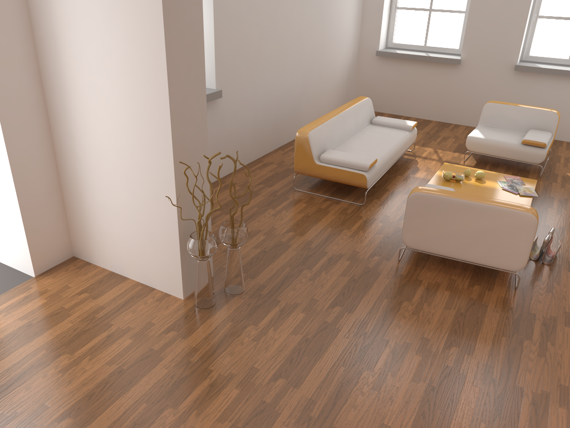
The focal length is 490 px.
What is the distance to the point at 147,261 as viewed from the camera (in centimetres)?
352

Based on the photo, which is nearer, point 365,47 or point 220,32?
point 220,32

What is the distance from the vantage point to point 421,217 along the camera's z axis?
3758 mm

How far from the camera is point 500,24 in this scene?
7.10m

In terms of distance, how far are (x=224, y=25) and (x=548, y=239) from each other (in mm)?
3589

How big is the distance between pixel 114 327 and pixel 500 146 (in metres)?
4.86

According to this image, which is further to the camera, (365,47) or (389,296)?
(365,47)

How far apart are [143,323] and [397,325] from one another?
1.68 metres

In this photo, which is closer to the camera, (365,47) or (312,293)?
(312,293)

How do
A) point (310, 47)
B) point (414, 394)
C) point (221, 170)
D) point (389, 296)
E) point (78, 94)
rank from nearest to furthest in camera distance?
point (414, 394)
point (78, 94)
point (389, 296)
point (221, 170)
point (310, 47)

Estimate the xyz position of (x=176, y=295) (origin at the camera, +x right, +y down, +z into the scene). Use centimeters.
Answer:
(-77, 58, 350)

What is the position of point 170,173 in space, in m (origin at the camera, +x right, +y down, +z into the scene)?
(-0.71, -0.26, 3.08)

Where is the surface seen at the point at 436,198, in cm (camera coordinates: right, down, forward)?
(112, -12, 365)

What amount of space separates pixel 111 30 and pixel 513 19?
242 inches

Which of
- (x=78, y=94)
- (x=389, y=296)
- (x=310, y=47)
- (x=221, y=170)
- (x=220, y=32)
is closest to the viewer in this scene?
(x=78, y=94)

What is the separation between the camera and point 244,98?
220 inches

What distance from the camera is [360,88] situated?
27.8 feet

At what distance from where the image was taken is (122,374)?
283 cm

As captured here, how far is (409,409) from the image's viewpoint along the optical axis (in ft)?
8.72

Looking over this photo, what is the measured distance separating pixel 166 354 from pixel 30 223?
147cm

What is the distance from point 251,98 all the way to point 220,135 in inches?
27.0

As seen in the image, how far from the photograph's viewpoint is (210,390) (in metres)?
2.74

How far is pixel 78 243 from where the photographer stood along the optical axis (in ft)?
12.7
